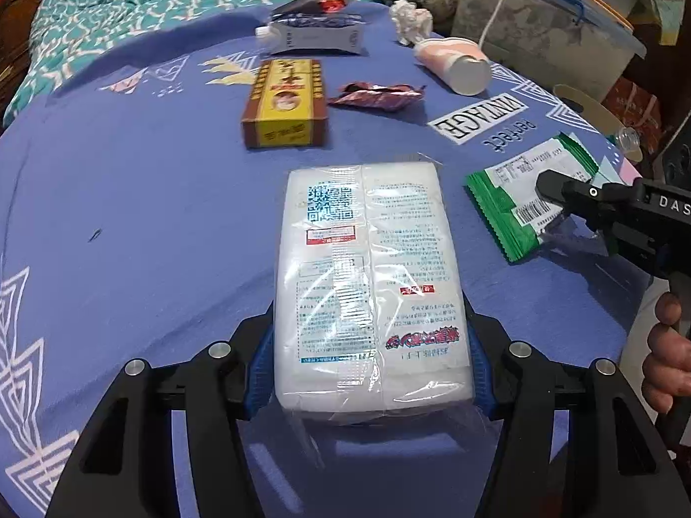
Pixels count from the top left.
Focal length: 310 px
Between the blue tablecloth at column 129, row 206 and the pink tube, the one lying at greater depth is the pink tube.
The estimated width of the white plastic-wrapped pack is 6.0 cm.
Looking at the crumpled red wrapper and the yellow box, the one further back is the crumpled red wrapper.
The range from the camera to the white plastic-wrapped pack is 9.6 cm.
